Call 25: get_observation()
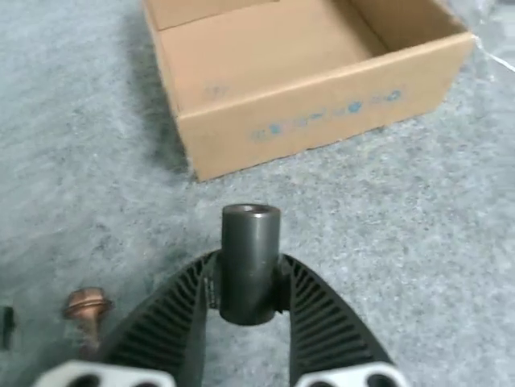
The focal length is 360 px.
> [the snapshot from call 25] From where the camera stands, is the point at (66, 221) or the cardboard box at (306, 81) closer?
The cardboard box at (306, 81)
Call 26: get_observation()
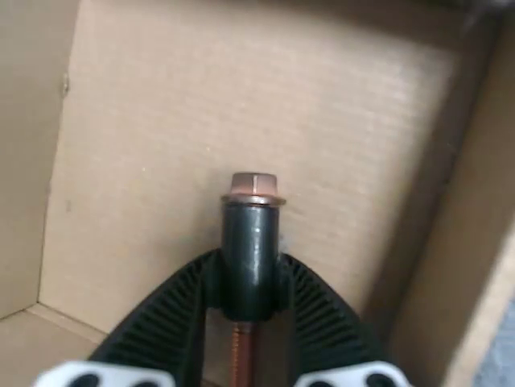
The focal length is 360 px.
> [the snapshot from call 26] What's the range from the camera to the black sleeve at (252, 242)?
About 12 centimetres
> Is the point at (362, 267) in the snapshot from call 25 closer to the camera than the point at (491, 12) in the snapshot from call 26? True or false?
False
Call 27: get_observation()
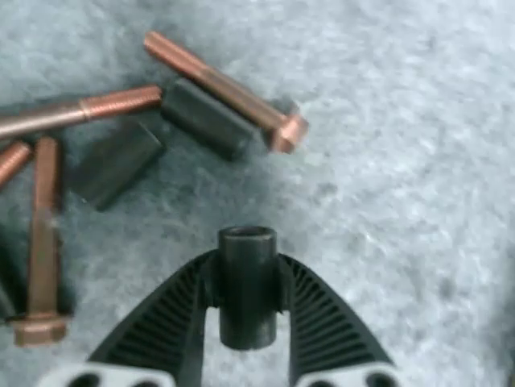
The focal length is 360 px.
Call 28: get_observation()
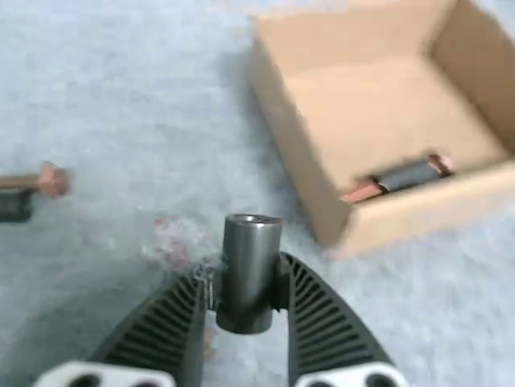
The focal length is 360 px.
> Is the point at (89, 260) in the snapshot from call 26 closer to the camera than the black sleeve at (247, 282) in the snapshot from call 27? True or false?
False
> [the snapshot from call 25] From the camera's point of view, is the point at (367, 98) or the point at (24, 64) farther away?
The point at (24, 64)
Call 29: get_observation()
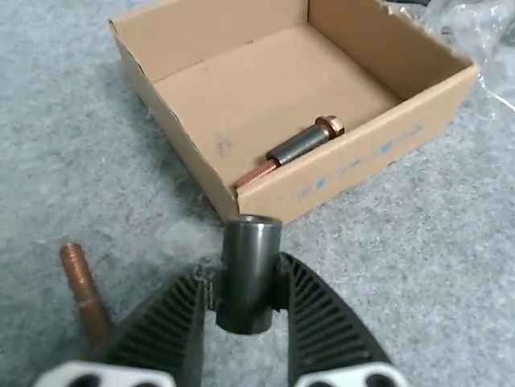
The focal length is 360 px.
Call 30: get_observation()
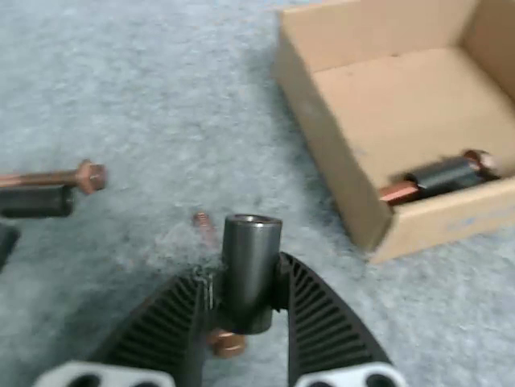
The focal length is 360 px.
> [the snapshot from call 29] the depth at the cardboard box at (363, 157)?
About 19 centimetres
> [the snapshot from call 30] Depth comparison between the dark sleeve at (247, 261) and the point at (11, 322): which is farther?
The point at (11, 322)
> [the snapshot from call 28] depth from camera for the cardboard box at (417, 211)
About 16 centimetres
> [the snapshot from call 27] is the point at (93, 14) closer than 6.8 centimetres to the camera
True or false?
False
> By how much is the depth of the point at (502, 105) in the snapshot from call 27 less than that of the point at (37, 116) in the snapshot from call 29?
7 centimetres
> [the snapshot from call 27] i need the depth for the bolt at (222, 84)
About 14 centimetres
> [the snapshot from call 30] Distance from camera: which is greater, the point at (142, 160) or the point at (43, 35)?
The point at (43, 35)
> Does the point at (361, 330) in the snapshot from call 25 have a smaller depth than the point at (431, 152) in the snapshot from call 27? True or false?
True
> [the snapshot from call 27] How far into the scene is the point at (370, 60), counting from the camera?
About 16 centimetres
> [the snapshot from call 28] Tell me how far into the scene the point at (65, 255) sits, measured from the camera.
About 18 centimetres
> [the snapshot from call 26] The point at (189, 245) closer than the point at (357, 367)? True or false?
False
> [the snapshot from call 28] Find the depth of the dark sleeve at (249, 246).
About 12 centimetres
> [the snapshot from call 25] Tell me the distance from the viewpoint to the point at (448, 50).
About 18 centimetres
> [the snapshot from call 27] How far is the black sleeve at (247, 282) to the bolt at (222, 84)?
About 8 centimetres
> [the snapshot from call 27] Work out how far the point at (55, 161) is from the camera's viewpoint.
About 14 centimetres
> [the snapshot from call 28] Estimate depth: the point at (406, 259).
About 19 centimetres
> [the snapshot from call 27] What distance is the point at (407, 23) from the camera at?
About 17 centimetres
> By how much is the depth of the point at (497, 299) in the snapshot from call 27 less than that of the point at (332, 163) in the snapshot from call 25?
5 centimetres
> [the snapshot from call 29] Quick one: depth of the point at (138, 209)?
About 20 centimetres
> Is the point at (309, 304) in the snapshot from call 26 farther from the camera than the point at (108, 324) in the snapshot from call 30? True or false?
False
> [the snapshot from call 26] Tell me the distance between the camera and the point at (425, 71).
About 13 centimetres
